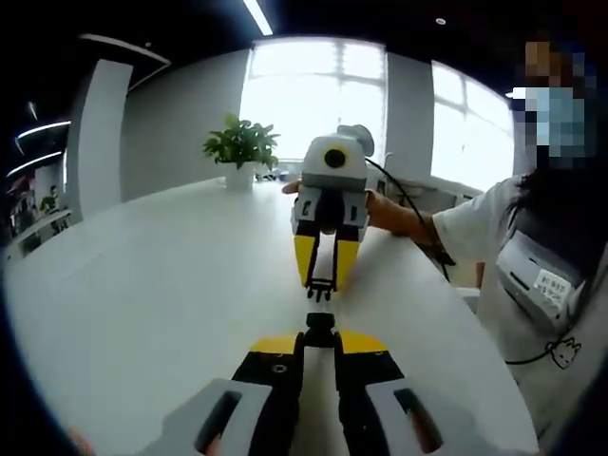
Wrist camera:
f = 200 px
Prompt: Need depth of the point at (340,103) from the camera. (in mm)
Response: I'd say 1953 millimeters.

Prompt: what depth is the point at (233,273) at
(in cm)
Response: Around 22.4 centimeters.

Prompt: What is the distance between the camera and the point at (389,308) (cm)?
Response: I'd estimate 18.0 centimeters.

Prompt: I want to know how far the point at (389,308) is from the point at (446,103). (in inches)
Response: Around 113.6 inches.

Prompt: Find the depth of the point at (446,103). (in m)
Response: About 1.700 meters from the camera.

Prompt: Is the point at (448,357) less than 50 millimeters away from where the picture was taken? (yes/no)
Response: No.

